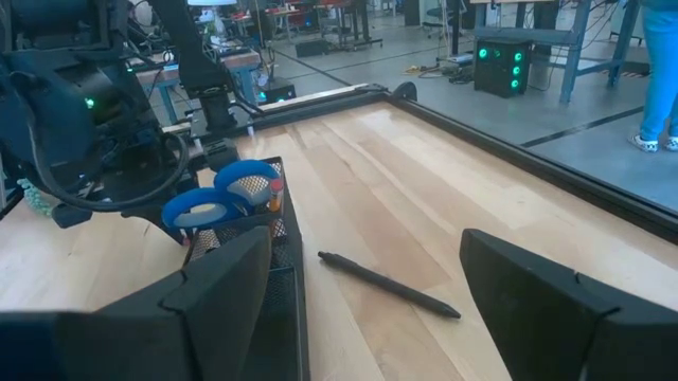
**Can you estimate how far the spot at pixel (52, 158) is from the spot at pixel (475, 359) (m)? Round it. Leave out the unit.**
0.34

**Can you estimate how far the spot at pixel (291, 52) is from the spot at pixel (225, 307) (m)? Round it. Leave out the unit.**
4.55

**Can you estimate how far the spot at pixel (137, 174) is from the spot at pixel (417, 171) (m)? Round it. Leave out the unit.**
0.35

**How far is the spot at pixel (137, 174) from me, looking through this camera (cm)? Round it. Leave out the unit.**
30

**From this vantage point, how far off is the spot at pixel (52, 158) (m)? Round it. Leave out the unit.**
0.25

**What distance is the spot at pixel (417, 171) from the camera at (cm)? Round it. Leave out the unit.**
49

